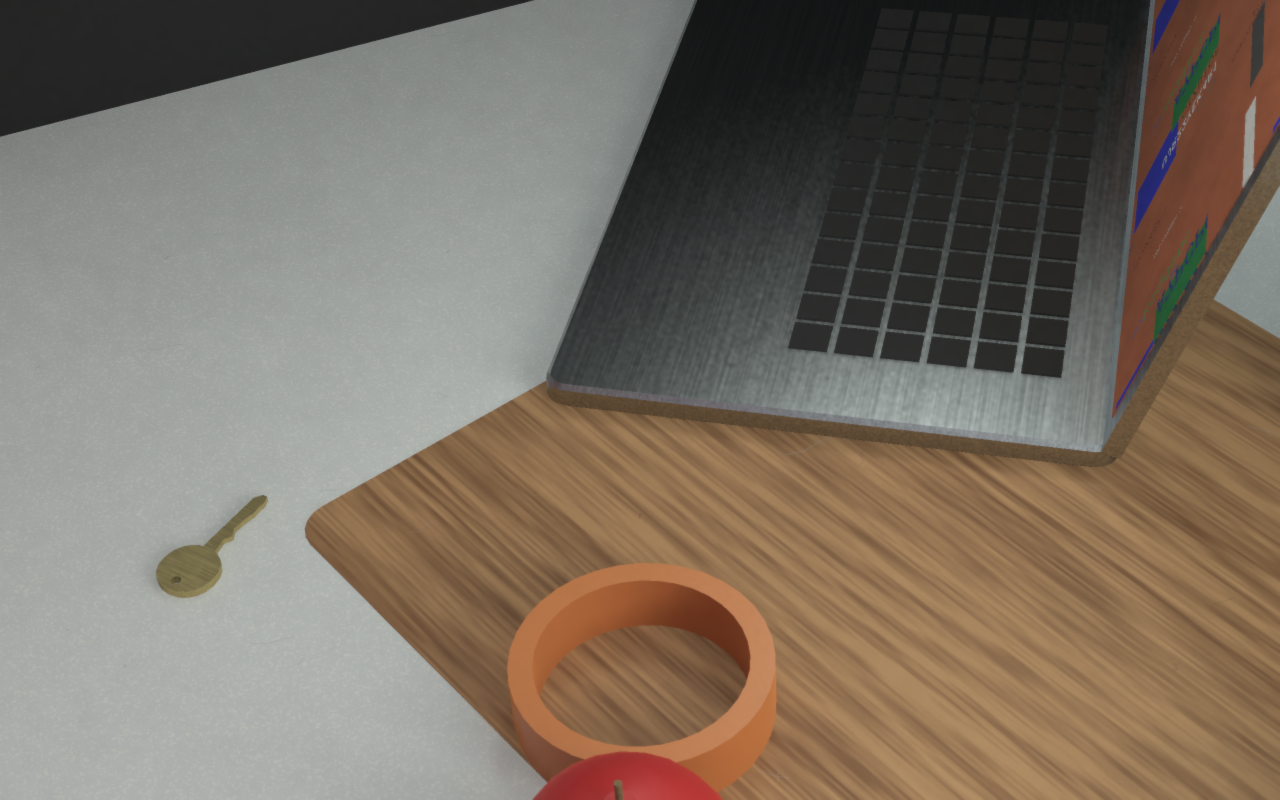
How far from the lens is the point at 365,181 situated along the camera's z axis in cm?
100.6

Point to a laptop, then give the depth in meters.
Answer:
[930,219], 0.940 meters

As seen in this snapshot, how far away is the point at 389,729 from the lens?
0.758 m

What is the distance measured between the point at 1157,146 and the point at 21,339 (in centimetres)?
49.8

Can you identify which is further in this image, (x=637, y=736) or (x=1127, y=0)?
(x=1127, y=0)

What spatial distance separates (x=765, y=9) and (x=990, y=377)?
295mm

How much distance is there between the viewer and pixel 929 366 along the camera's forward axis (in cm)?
86.8

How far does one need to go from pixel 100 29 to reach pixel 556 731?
0.487m

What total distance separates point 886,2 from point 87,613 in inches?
20.07

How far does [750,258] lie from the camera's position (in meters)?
0.927

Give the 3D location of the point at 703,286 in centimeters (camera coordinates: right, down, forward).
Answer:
(2.7, -4.8, 91.4)

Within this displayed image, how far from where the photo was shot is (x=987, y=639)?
0.774 metres

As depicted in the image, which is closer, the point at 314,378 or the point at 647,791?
the point at 647,791

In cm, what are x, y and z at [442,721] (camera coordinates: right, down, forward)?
(-7.0, 11.4, 76.0)

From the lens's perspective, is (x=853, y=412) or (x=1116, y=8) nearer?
(x=853, y=412)

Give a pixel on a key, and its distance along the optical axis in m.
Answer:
(204, 560), 0.821 m

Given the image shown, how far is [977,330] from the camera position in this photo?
88.3 cm

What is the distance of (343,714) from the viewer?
76.5cm

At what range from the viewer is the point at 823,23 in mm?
1063
